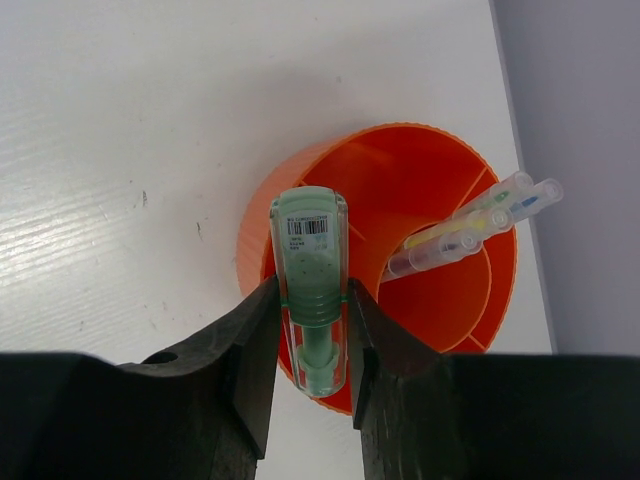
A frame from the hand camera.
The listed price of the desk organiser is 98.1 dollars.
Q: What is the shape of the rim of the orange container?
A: The rim of the orange container is round.
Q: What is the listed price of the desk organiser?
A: The listed price of the desk organiser is 98.1 dollars.
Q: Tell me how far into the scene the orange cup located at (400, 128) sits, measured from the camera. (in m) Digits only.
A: 0.189
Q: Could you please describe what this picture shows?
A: A black gripper holds a clear and pale green object with a barcode label above an orange divided container that holds several translucent, pen-like items on a light surface.
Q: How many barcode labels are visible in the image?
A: There is one barcode label visible.
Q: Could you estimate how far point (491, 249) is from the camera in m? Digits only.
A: 0.235
